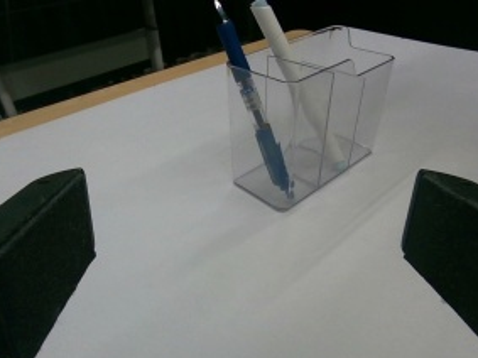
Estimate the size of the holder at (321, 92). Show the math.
True span ≈ 12.7 cm
Edge pixels: (308, 36), (316, 189)
Apparent span = √((316 - 308)² + (189 - 36)²) = 153 px
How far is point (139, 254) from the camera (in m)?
0.258
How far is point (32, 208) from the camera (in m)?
0.072
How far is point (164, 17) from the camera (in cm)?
235.3
